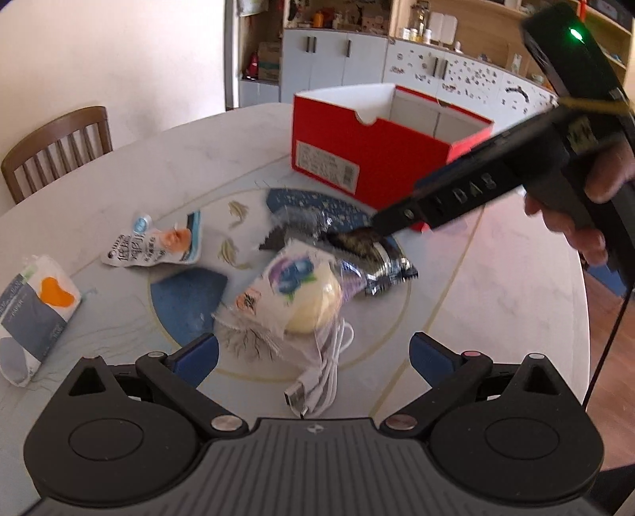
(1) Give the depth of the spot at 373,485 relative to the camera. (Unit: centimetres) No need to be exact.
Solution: 4 centimetres
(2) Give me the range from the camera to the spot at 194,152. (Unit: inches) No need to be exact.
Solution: 17 inches
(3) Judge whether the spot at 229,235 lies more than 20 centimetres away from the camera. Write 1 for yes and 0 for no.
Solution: 1
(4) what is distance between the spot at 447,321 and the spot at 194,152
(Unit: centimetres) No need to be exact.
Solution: 43 centimetres
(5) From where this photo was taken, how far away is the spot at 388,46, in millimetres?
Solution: 1649 millimetres
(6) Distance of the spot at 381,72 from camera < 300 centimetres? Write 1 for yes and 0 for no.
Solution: 1
